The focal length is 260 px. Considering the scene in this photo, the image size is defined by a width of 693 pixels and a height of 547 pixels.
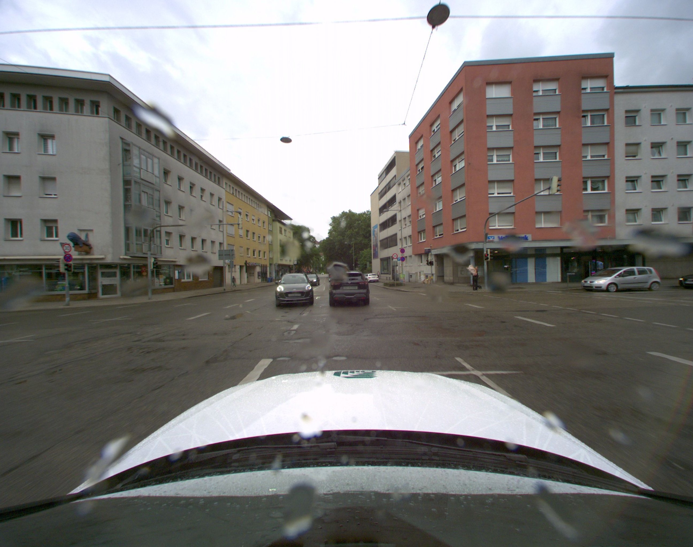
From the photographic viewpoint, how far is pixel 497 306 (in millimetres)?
10380

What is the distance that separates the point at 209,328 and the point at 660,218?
34692 mm

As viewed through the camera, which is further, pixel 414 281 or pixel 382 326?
pixel 414 281

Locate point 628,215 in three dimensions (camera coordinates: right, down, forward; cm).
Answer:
(2398, -479, 2243)

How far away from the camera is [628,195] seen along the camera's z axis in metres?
21.9

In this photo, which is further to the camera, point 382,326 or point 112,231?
point 112,231

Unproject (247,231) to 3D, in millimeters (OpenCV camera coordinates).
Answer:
(-17308, -6693, 43045)

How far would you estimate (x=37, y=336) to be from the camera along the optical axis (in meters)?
6.96

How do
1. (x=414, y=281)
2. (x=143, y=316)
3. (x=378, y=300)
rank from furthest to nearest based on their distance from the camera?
(x=414, y=281) → (x=378, y=300) → (x=143, y=316)

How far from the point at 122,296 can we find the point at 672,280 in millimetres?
42354

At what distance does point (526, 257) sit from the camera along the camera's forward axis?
22.4 m

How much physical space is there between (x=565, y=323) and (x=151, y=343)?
10310 millimetres

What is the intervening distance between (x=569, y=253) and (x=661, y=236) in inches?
302

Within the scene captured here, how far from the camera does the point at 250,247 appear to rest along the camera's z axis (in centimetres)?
4368

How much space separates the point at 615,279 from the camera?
15812 mm

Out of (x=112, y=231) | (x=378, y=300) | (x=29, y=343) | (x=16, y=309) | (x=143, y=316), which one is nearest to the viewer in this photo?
(x=29, y=343)

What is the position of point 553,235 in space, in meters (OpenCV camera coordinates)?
(17.00, -2.99, 21.78)

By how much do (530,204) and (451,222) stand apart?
631 centimetres

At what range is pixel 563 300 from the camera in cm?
1158

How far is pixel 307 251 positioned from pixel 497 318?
74014 millimetres

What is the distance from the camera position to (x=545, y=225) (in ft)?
72.2

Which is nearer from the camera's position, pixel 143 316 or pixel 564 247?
pixel 143 316

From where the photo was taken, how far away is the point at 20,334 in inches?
284
